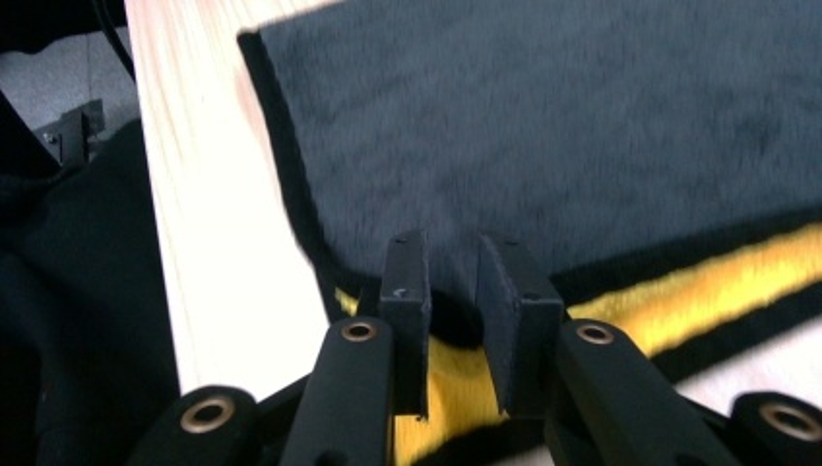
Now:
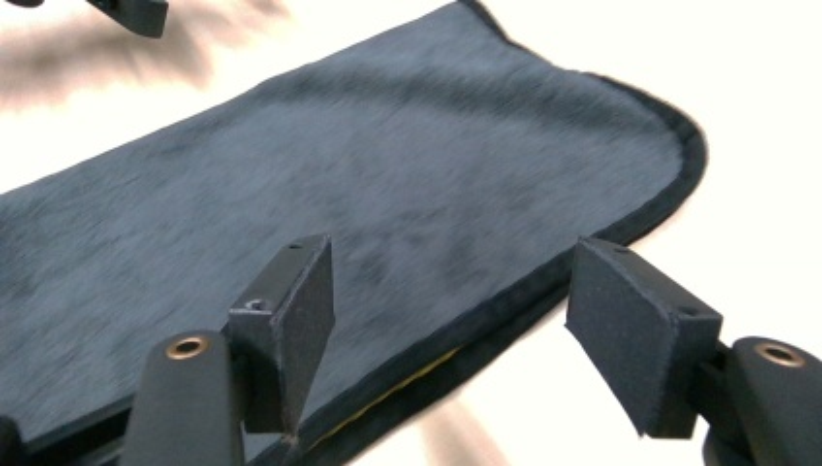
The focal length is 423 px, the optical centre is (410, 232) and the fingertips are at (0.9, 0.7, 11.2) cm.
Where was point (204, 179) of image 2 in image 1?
[498, 22]
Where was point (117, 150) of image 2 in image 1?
out of view
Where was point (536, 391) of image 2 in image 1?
out of view
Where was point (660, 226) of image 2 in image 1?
out of view
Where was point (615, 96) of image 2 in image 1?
out of view
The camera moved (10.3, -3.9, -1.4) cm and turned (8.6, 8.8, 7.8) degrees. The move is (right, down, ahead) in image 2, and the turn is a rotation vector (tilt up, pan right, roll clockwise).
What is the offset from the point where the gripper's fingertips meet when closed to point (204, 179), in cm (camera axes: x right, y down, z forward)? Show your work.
Match in image 1: (498, 22)
Lens distortion: small
Corrected for the turn = (498, 22) rotated by (-8.6, -8.8, -7.8) degrees = (406, 94)
Shift in x = 406 - 204 = 202 px
Pixels from centre = 406 - 410 = -4 px
Depth = (focal length * move right - pixels from centre * move ahead) / shift = (423 * 10.3 - (-4) * (-1.4)) / 202 = (4356.9 - 5.6) / 202 = 4351.3 / 202 = 21.5 cm
Right of the camera = (x - centre x) * depth / focal length = (204 - 410) * 21.5 / 423 = -10.5 cm
Down from the camera = (y - centre y) * depth / focal length = (179 - 232) * 21.5 / 423 = -2.7 cm
Offset = (right, down, depth) - fingertips = (-10.5, -2.7, 21.5) - (0.9, 0.7, 11.2) = (-11.4, -3.4, 10.3) cm
Between the fingers? no
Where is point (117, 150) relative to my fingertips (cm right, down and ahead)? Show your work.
Match in image 1: out of view, so can't triangulate
Depth by eye ~ 21.6 cm
Right of the camera = (x - centre x) * depth / focal length = (117 - 410) * 21.6 / 423 = -15.0 cm
Down from the camera = (y - centre y) * depth / focal length = (150 - 232) * 21.6 / 423 = -4.2 cm
Offset = (right, down, depth) - fingertips = (-15.0, -4.2, 21.6) - (0.9, 0.7, 11.2) = (-15.9, -4.9, 10.4) cm
Between the fingers? no
